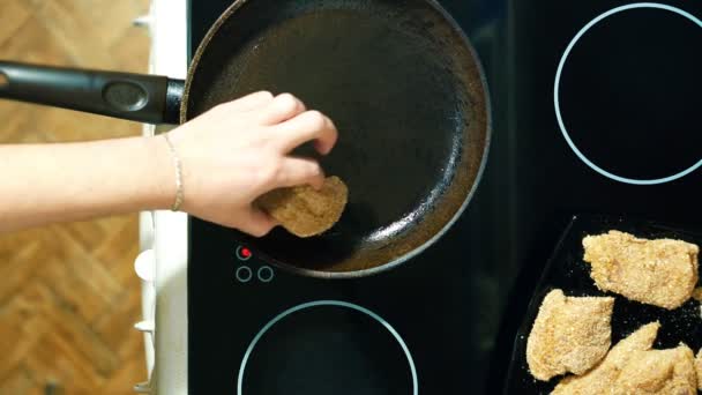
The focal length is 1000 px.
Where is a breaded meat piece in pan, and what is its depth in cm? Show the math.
Location: (643, 268)
Endpoints: (585, 254), (696, 281)
Apparent size = sqrt((696 - 585)^2 + (281 - 254)^2) = 114 px
Real size ≈ 9.8 cm
Depth = focal length * real size / apparent size = 1000 * 9.8 / 114 = 86.0 cm
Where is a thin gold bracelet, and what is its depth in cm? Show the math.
Location: (177, 174)
Endpoints: (166, 133), (179, 209)
Apparent size = sqrt((179 - 166)^2 + (209 - 133)^2) = 77 px
Real size ≈ 5.6 cm
Depth = focal length * real size / apparent size = 1000 * 5.6 / 77 = 72.7 cm
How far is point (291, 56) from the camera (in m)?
0.852
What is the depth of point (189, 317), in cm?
85.7
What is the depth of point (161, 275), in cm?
85.9
